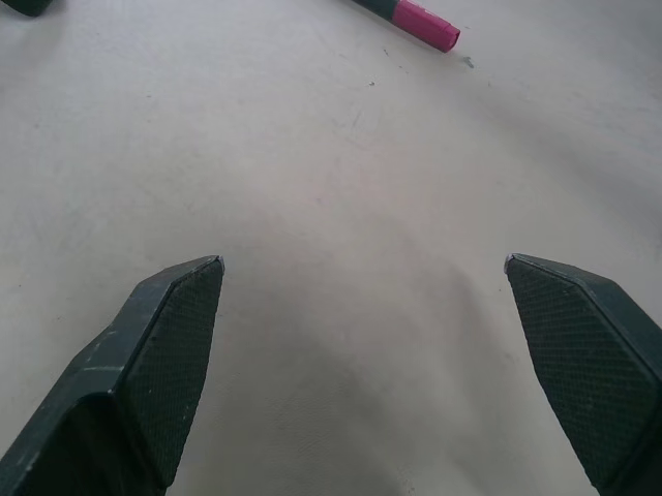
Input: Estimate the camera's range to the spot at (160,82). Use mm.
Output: 152 millimeters
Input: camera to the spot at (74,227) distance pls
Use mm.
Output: 119 millimeters
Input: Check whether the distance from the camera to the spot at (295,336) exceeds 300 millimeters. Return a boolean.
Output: false
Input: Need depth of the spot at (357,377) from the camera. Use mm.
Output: 108 millimeters
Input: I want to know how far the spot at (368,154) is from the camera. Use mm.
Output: 147 millimeters
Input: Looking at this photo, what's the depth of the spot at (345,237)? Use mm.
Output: 129 millimeters
